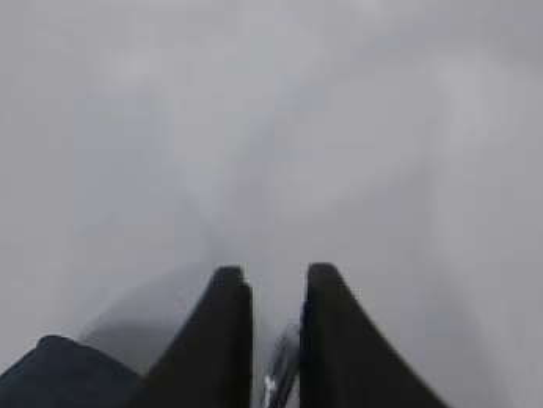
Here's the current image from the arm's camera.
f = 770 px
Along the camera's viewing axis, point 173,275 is 0.26m out.
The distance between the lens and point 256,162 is 0.25m.
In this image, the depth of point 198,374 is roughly 0.09m.
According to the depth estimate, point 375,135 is 0.24m from the camera.
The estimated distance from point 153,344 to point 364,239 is 0.08m.
